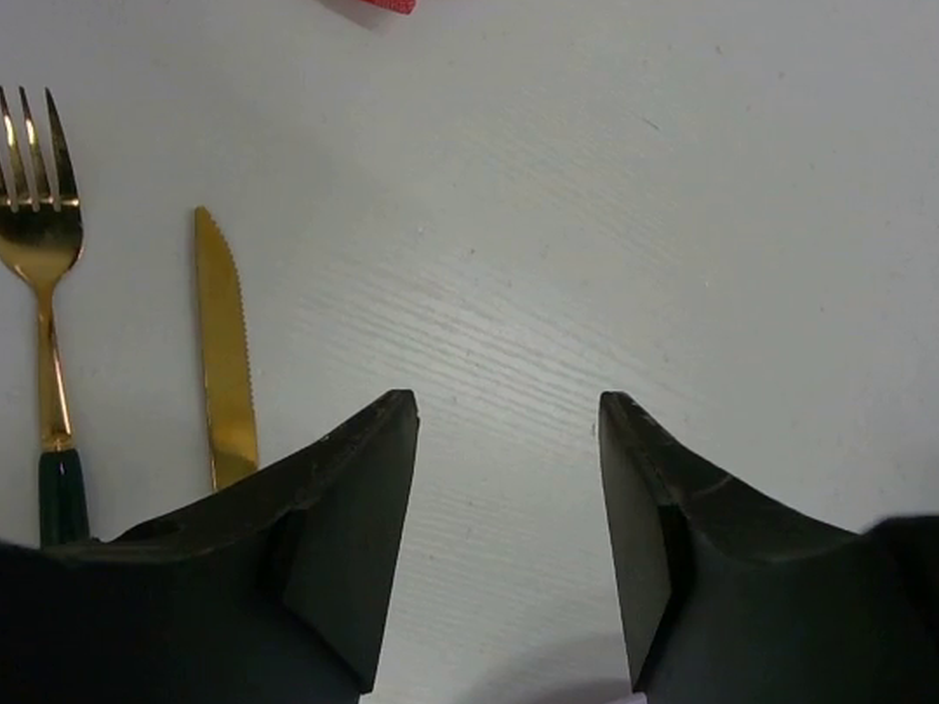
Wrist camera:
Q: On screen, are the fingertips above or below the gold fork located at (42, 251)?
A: below
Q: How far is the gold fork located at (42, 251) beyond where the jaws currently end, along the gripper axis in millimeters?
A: 71
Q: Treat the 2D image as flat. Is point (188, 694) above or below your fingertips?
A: below
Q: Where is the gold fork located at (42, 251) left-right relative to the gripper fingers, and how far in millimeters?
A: 151 to the left
